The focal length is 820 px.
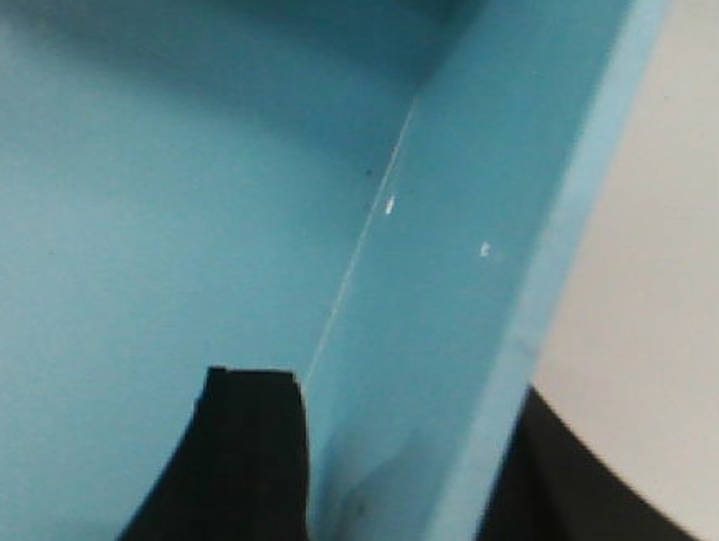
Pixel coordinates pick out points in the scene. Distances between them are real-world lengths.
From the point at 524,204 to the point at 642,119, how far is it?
15.7 centimetres

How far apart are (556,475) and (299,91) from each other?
0.137 meters

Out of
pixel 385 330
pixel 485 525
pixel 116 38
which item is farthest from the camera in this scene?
pixel 116 38

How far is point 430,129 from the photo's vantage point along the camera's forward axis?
168 millimetres

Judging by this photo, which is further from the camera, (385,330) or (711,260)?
(711,260)

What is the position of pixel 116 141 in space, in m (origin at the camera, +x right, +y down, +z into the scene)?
(-0.057, -0.031, 0.193)

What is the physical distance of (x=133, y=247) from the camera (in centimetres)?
19.2

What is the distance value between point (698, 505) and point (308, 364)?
115mm

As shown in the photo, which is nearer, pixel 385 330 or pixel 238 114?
pixel 385 330

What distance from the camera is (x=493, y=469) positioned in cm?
7.5

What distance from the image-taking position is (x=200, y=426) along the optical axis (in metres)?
0.097

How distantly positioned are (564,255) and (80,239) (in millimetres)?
141

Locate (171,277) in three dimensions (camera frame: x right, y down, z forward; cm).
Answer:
(-4.4, 0.1, 19.2)

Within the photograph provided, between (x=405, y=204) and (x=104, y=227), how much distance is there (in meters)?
0.075

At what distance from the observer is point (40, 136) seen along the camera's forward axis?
0.626 ft

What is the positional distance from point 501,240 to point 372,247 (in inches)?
3.44

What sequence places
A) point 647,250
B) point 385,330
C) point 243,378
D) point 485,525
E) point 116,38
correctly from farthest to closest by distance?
point 647,250
point 116,38
point 385,330
point 243,378
point 485,525

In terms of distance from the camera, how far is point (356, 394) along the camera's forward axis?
0.130 metres

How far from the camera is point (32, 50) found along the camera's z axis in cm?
19.0

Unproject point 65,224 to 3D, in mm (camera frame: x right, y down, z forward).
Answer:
(-68, -11, 190)

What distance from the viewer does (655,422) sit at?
22.1 centimetres

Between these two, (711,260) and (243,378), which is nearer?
(243,378)

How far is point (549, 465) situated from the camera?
0.083m
